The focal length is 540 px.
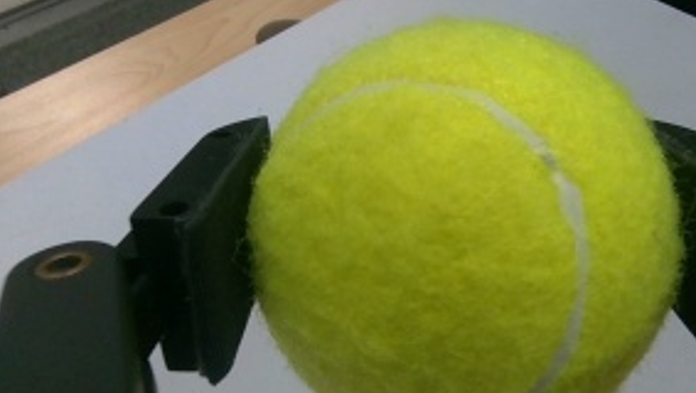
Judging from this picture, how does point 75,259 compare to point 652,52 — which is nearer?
point 75,259

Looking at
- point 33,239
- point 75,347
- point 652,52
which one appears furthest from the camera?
point 652,52

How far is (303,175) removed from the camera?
0.081m

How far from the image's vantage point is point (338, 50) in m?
0.401

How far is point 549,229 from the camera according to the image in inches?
2.64

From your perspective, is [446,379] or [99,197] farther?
[99,197]

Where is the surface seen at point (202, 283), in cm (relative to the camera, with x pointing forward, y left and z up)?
(8.1, 2.1, -1.3)

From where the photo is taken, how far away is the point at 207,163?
9.4cm

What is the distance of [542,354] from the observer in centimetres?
7.0

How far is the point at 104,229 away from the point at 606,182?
28.4 centimetres

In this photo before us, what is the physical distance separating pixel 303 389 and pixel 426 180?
19.8 centimetres

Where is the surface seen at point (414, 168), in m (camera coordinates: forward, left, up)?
(0.071, -0.009, 0.004)

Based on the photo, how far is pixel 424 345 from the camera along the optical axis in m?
0.073

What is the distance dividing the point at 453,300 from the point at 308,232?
0.078 ft

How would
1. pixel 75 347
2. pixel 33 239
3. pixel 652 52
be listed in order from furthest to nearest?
pixel 652 52, pixel 33 239, pixel 75 347

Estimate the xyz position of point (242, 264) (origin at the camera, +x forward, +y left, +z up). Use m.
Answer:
(0.094, 0.018, -0.012)

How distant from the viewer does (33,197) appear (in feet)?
1.046

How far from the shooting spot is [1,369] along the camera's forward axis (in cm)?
6.1

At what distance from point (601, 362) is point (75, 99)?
41.4cm

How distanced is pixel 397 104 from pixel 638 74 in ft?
1.272

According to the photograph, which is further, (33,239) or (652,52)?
(652,52)

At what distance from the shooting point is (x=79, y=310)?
0.226 ft

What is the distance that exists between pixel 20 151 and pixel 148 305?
1.136ft
